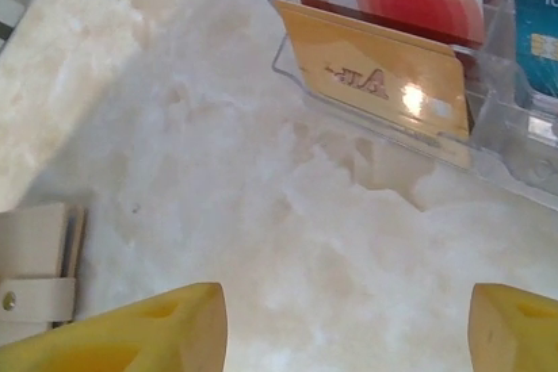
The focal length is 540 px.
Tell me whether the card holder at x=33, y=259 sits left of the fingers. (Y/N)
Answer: Y.
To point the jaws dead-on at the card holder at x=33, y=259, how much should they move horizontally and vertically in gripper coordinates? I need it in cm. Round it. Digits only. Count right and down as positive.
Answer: [-18, 13]
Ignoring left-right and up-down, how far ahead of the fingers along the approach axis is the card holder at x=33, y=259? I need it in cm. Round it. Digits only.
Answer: 16
